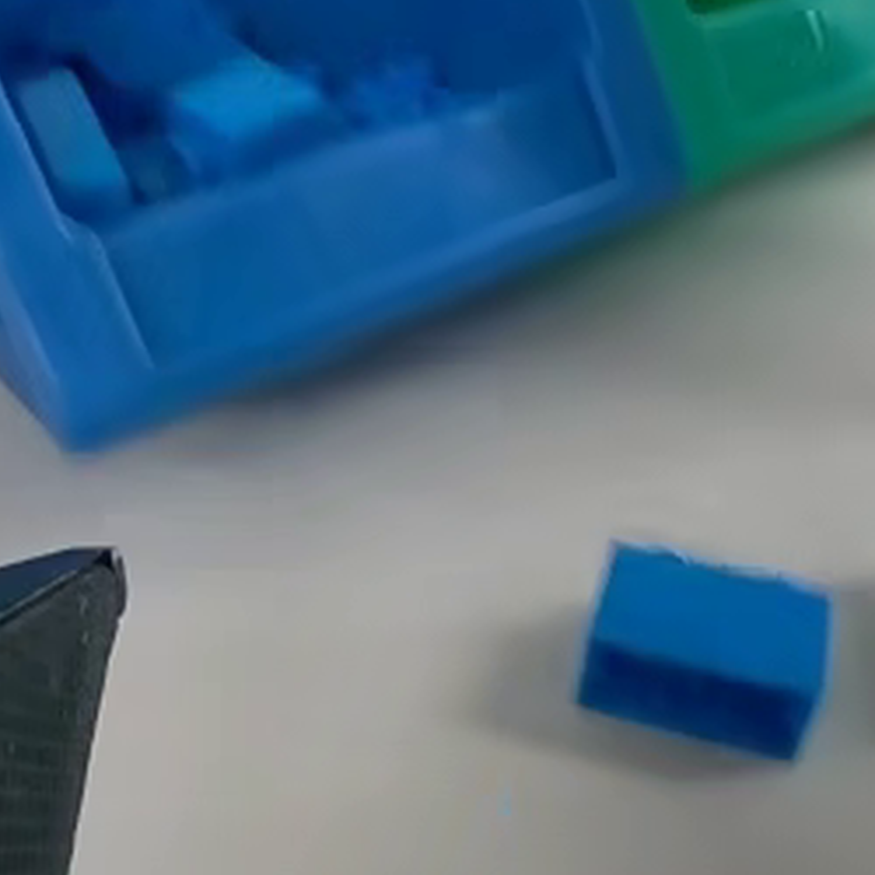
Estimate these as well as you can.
Q: Should the blue block @ (x=701, y=652) go left or right if it is to be horizontally centred in this photo?
A: left
Q: Considering only width, is the blue block @ (x=701, y=652) narrow enough to pass between fingers opened to 6 cm?
A: Yep
